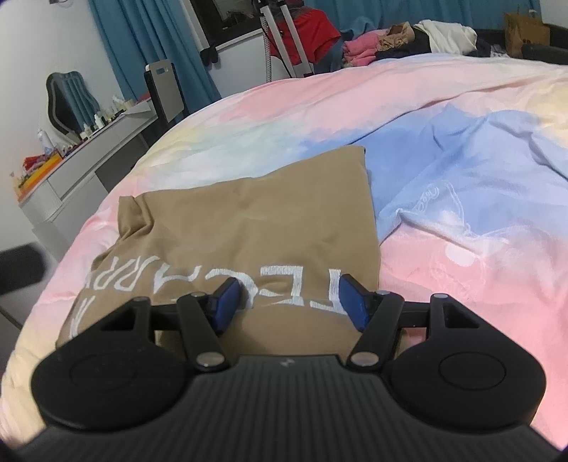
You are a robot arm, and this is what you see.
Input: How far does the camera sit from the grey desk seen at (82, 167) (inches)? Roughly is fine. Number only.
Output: 38
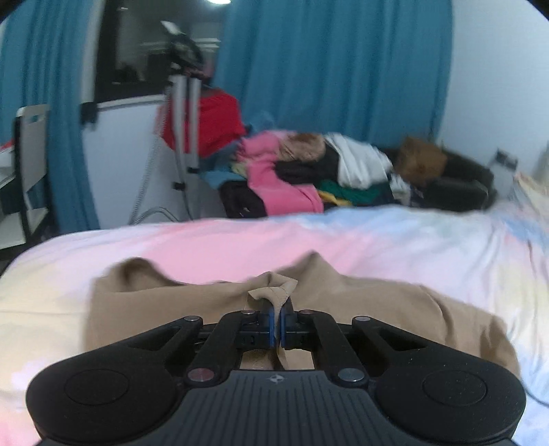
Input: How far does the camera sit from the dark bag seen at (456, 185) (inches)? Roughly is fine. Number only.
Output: 37
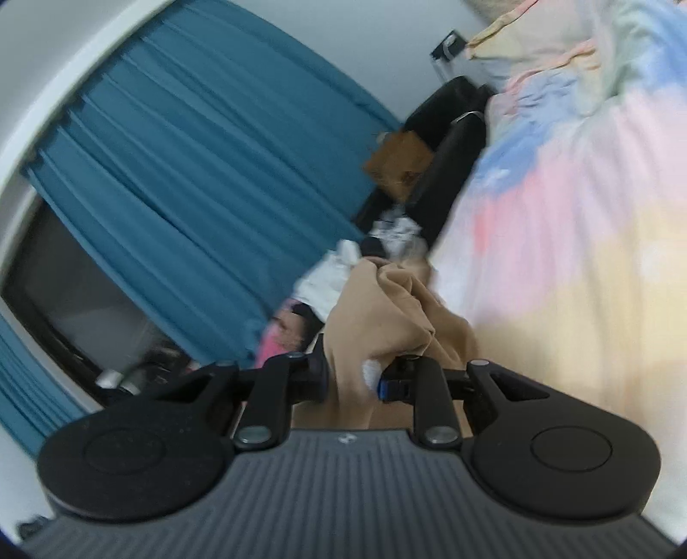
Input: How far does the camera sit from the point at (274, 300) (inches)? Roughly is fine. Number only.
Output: 59
